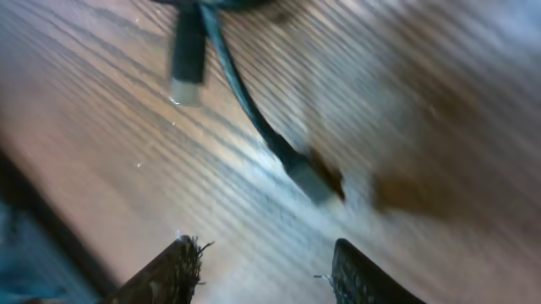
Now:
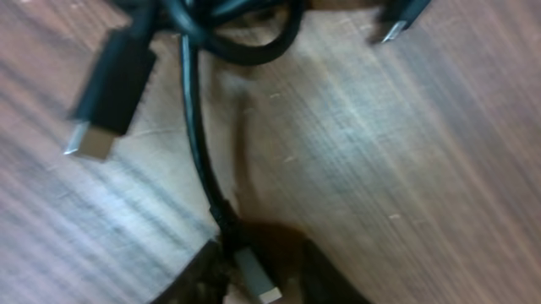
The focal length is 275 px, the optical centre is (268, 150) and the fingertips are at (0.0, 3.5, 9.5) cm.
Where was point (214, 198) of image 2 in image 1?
[267, 132]
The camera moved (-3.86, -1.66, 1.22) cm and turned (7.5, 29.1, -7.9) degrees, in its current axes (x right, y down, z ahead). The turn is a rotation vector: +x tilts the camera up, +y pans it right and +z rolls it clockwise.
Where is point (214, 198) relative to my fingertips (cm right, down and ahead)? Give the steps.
Same point in image 1: (267, 132)
Lens distortion: small
With the camera's turn undone = (267, 132) rotated by (-7.5, -29.1, 7.9) degrees = (114, 158)
Shift in x = 114 - 214 = -100 px
Pixels from centre = 114 - 268 = -154 px
Depth = (focal length * move right - pixels from centre * move ahead) / shift = (275 * (-3.86) - (-154) * 1.22) / (-100) = (-1061.5 - (-187.88)) / (-100) = -873.62 / (-100) = 8.7 cm
Right of the camera = (x - centre x) * depth / focal length = (214 - 268) * 8.7 / 275 = -1.7 cm
Down from the camera = (y - centre y) * depth / focal length = (198 - 150) * 8.7 / 275 = 1.5 cm
Offset = (right, down, depth) - fingertips = (-1.7, 1.5, 8.7) - (0.0, 3.5, 9.5) = (-1.7, -2.0, -0.8) cm
Would the fingertips close on that exact spot? no
